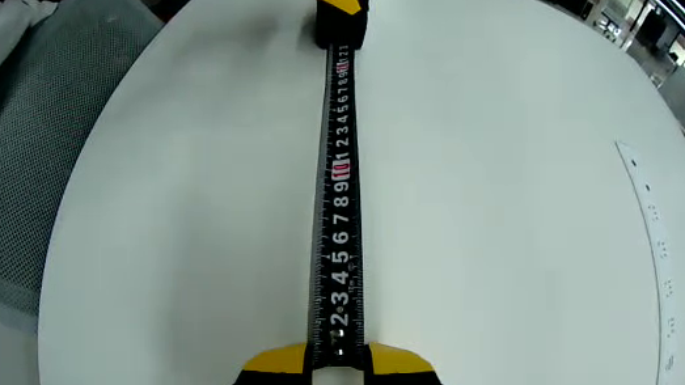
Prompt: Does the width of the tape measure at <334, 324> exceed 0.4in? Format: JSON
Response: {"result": true}

